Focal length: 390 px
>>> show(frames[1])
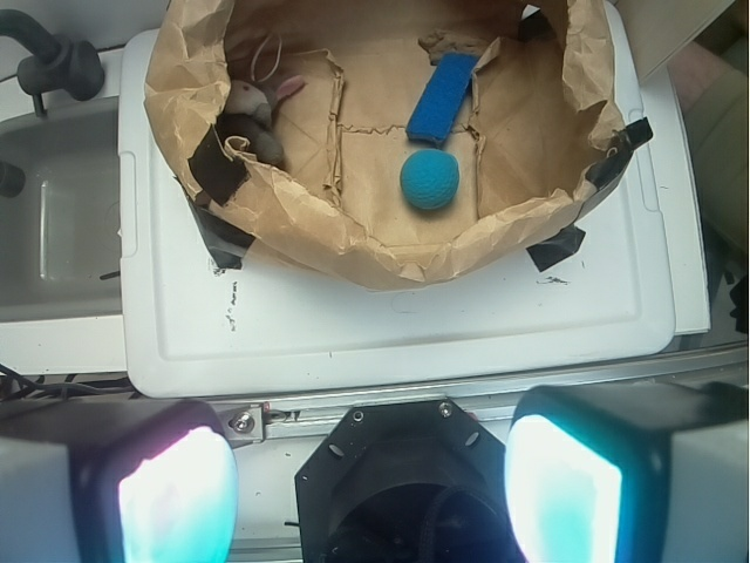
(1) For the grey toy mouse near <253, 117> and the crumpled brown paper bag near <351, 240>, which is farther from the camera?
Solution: The grey toy mouse, it's more distant.
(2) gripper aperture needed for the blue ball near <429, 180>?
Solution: Maybe 40 mm.
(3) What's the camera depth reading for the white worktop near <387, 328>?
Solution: 278 mm.
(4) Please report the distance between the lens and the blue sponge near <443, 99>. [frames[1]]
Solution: Depth: 269 mm.
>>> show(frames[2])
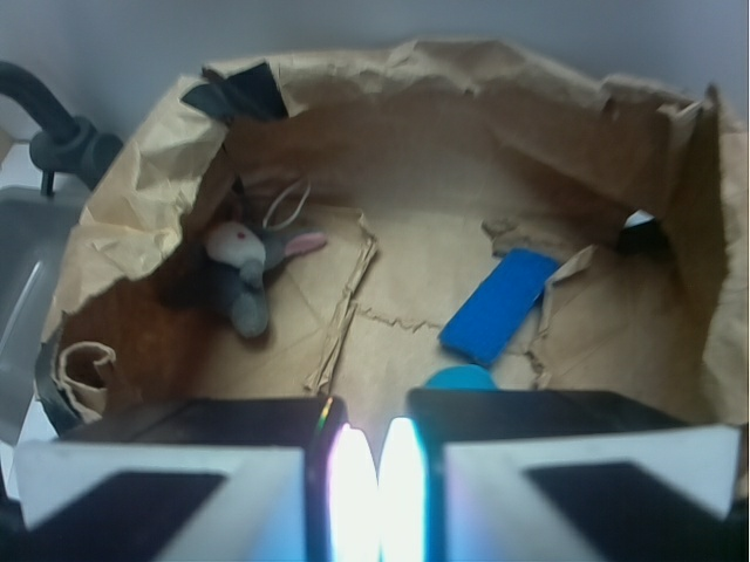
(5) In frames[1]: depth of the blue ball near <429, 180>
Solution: Somewhere near 257 mm.
